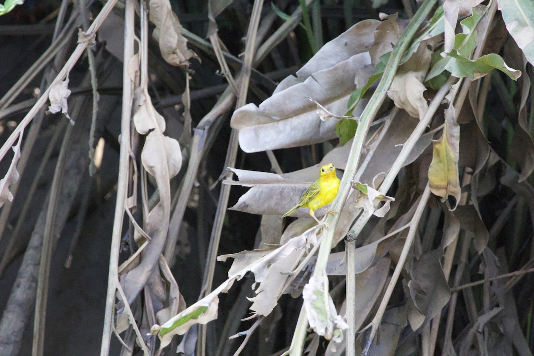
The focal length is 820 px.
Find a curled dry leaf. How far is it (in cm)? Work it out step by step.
Pixel: (162, 173)
Edge pixels: (130, 303), (146, 91)
Size in pixels = sqrt((146 - 130)**2 + (303 - 91)**2) = 213 px
Real size ~ 29.0 cm
Depth = focal length * real size / size in pixels = 820 * 29.0 / 213 = 111.6 cm
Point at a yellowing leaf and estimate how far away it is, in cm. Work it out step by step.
Pixel: (446, 160)
Edge pixels: (443, 200), (451, 105)
Size in pixels = sqrt((451 - 443)**2 + (200 - 105)**2) = 95 px
Real size ~ 11.9 cm
Depth = focal length * real size / size in pixels = 820 * 11.9 / 95 = 102.7 cm
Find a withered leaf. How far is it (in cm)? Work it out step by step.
Pixel: (411, 82)
Edge pixels: (406, 111), (422, 42)
Size in pixels = sqrt((422 - 406)**2 + (111 - 42)**2) = 71 px
Real size ~ 9.7 cm
Depth = focal length * real size / size in pixels = 820 * 9.7 / 71 = 112.0 cm
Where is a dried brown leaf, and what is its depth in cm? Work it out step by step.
Pixel: (314, 85)
Edge pixels: (244, 150), (379, 22)
Size in pixels = sqrt((379 - 244)**2 + (150 - 22)**2) = 186 px
Real size ~ 27.1 cm
Depth = focal length * real size / size in pixels = 820 * 27.1 / 186 = 119.5 cm
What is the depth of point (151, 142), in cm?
112.7
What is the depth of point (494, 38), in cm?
119.2
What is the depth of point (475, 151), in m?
1.205
